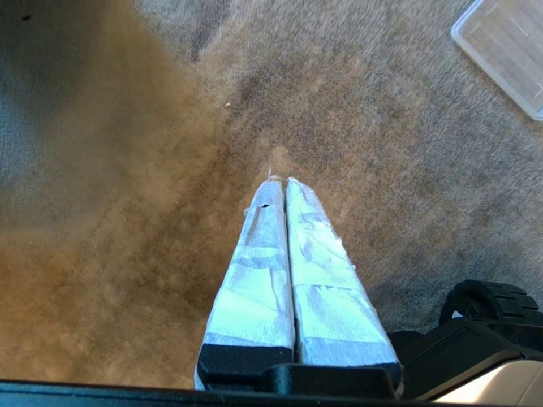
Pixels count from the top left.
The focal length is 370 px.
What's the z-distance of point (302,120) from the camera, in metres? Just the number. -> 0.515
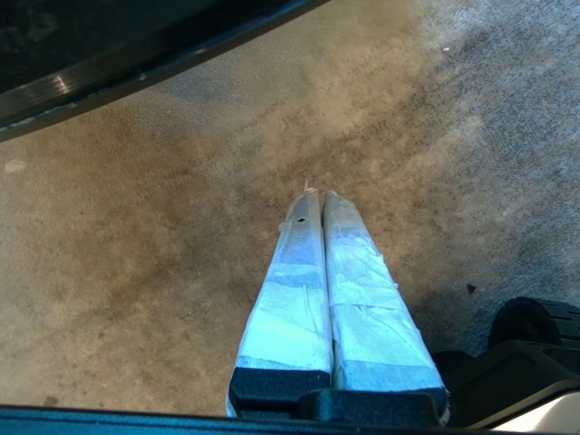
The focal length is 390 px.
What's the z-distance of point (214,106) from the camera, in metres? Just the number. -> 0.493
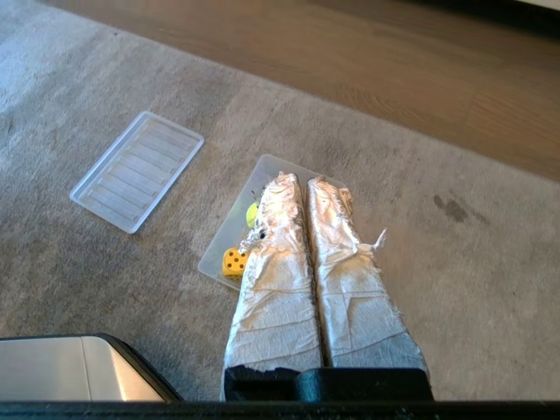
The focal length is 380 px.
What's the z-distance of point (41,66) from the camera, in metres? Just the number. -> 0.981
